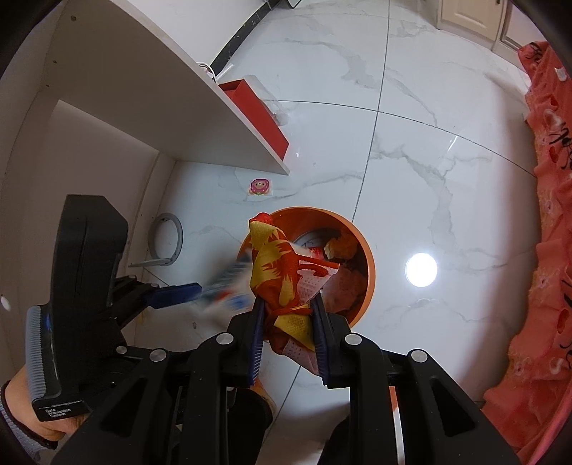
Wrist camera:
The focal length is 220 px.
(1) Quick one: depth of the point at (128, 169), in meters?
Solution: 0.648 meters.
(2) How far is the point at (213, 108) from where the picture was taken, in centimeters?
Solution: 34.2 centimeters.
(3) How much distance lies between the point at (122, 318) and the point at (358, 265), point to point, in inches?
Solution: 18.6 inches.
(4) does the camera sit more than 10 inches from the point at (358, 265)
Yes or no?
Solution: Yes.
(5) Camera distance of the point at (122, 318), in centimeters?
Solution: 11.6 centimeters.
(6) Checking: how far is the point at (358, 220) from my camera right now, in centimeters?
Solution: 56.5 centimeters.
